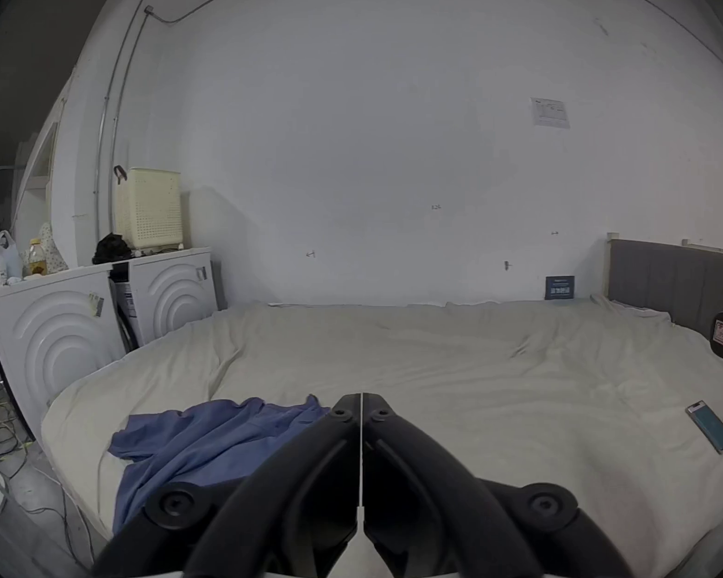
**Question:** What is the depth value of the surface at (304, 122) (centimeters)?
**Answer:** 120.1 centimeters

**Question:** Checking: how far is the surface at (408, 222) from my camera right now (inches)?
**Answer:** 47.7 inches

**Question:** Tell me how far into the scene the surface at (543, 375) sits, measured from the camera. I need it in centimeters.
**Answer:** 50.7 centimeters

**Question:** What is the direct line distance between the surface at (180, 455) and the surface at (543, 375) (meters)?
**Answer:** 0.750 meters

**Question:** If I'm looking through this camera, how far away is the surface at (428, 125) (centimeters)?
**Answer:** 108.6 centimeters

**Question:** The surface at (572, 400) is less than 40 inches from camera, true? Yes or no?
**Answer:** yes

